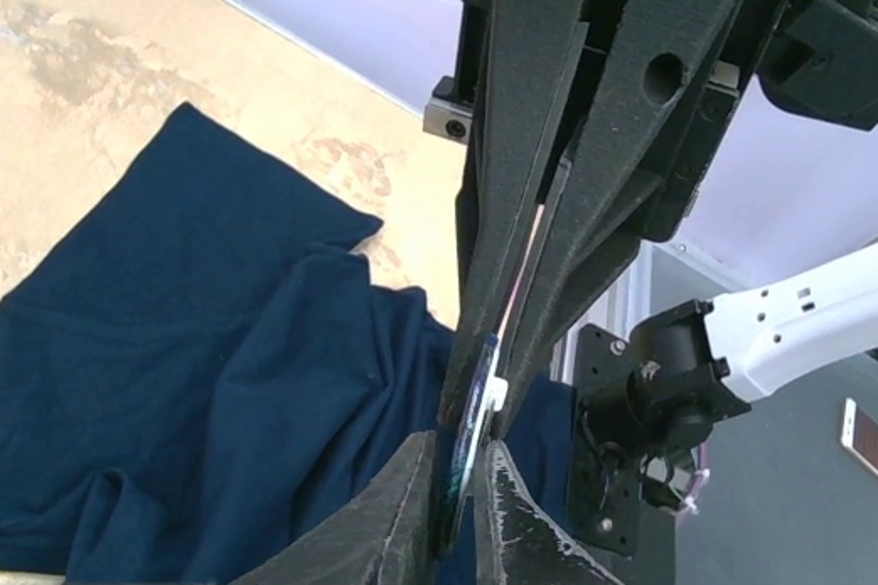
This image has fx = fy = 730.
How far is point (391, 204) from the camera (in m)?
0.61
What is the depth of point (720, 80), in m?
0.17
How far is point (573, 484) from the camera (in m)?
0.56
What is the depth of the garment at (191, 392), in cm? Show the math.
True size ≈ 32.2 cm
Edge pixels: (28, 571), (356, 213)
Size in the image = √((356 - 28)² + (571 - 213)²) = 486 px
Depth = focal length × true size / size in the image = 730 × 32.2 / 486 = 48.4 cm
